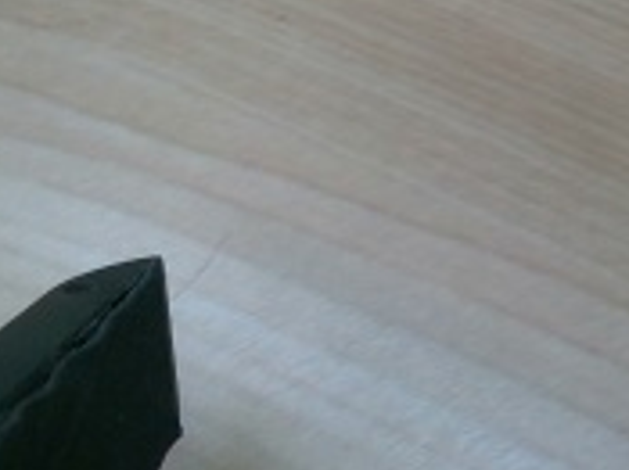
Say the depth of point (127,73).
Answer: 148 millimetres
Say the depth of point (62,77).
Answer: 149 millimetres
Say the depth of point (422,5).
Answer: 145 millimetres
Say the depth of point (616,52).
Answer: 135 millimetres
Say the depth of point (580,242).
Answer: 120 millimetres
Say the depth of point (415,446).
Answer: 111 millimetres
